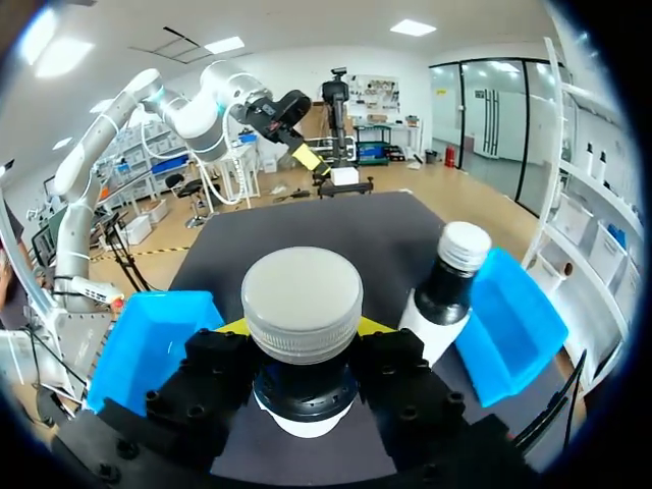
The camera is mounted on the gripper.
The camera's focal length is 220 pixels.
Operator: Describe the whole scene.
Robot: A gripper holds a dark bottle with a white cap above a dark tabletop, with a similar bottle standing to its right and a blue bin on each side. A white robot arm reaches over from the left. Behind the table is a bright lab-like room with shelves, a workbench and glass doors.
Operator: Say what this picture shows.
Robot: A robotic gripper is holding a white-capped bottle over a dark table with blue bins in a bright robotics workspace.
Operator: Estimate the distance from the camera to the surface at x=345, y=280. Tell me briefly.
Robot: Depth: 7.7 cm.
Operator: Find the distance between the surface at x=287, y=314 and the camera. Tell me briefly.
Robot: 6.6 cm.
Operator: hey which is further back, the bottle at x=302, y=300 or the surface at x=198, y=220
Tell me briefly.
Robot: That's the surface at x=198, y=220.
Operator: Which is nearest the camera out of the surface at x=219, y=307 and the surface at x=388, y=140? Tell me briefly.
Robot: Going with the surface at x=219, y=307.
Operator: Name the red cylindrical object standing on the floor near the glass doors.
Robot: A fire extinguisher
